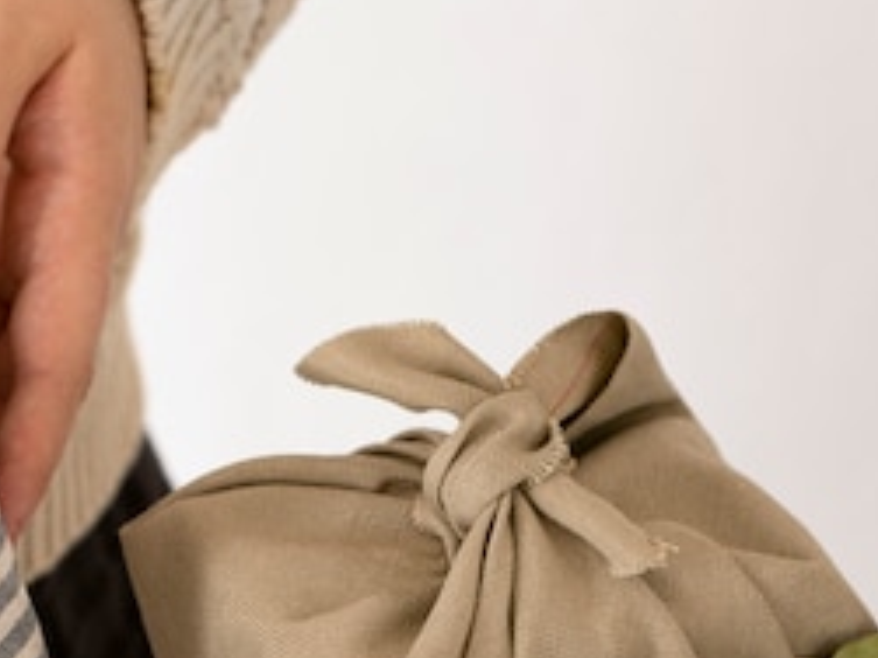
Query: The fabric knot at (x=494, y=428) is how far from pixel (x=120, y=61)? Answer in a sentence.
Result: The estimated distance from the fabric knot at (x=494, y=428) to pixel (x=120, y=61) is 6.6 in.
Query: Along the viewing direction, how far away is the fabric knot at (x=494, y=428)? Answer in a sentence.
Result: The fabric knot at (x=494, y=428) sits 40.2 in from the camera.
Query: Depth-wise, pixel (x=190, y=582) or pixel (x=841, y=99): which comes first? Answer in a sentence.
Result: When pixel (x=190, y=582) and pixel (x=841, y=99) are compared by distance to the camera, the closer is pixel (x=190, y=582).
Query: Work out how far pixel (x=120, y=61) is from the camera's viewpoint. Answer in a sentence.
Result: The range from the camera to pixel (x=120, y=61) is 43.9 in.
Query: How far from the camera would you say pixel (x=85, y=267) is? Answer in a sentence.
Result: From where the picture was taken, pixel (x=85, y=267) is about 43.0 in away.
